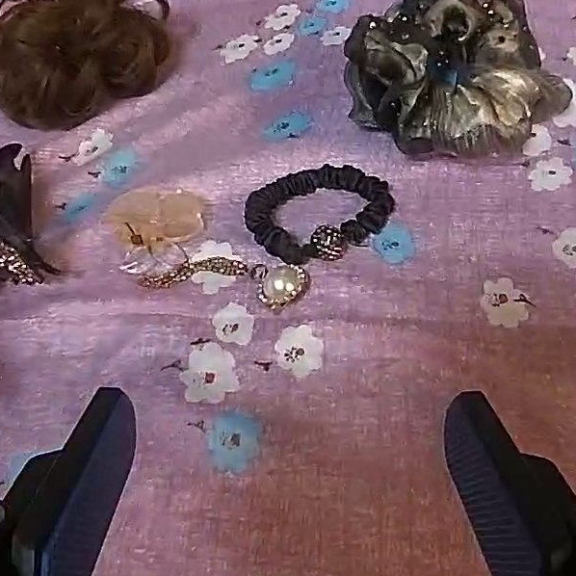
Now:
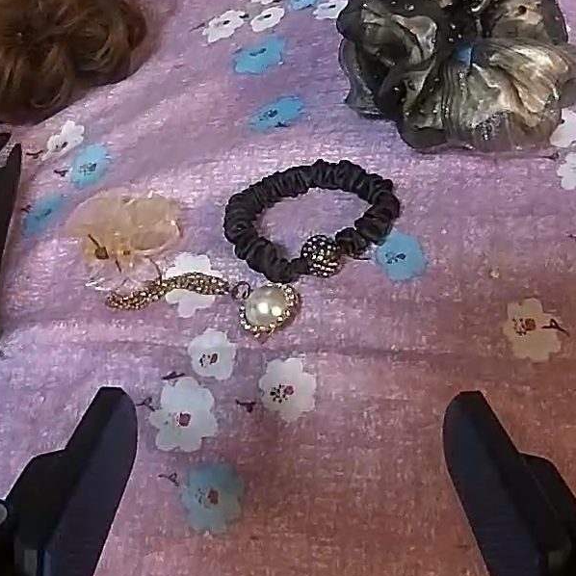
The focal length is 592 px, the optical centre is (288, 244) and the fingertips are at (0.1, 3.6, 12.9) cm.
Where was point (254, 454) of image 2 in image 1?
[271, 403]
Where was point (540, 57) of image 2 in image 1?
[515, 79]
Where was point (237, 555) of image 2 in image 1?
[255, 489]
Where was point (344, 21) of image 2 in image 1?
[349, 47]
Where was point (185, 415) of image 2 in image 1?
[210, 374]
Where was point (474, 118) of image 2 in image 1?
[457, 130]
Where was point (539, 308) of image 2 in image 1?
[510, 285]
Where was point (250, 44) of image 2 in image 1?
[264, 65]
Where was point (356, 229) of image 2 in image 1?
[357, 221]
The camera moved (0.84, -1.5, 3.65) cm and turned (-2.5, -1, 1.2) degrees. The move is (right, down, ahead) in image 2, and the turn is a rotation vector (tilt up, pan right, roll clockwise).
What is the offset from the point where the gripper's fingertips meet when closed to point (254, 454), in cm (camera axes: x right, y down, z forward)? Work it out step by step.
Same point in image 1: (271, 403)
Lens distortion: small
Without the rotation = (271, 403) rotated by (2.5, 1, -1.2) degrees = (284, 376)
Shift in y = 376 - 454 = -78 px
Pixels from centre = 376 - 244 = 132 px
Depth = (focal length · move down - pixels from centre · move ahead) / shift = (592 · (-1.5) - 132 · 3.65) / (-78) = (-888 - 481.8) / (-78) = -1369.8 / (-78) = 17.6 cm
Right of the camera ≈ -1.0 cm
Down from the camera ≈ 6.5 cm
From the fingertips = (right, down, depth) - fingertips = (-1.0, 6.5, 17.6) - (0.1, 3.6, 12.9) = (-1.1, 2.9, 4.7) cm
Between the fingers? no
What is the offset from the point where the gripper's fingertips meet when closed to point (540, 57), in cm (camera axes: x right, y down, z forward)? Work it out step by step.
Same point in image 1: (515, 79)
Lens distortion: too large to triangulate
Estimated depth ≈ 19.1 cm
Right of the camera ≈ 9.1 cm
Down from the camera ≈ -6.7 cm
From the fingertips = (right, down, depth) - fingertips = (9.1, -6.7, 19.1) - (0.1, 3.6, 12.9) = (9.0, -10.3, 6.2) cm
Between the fingers? no
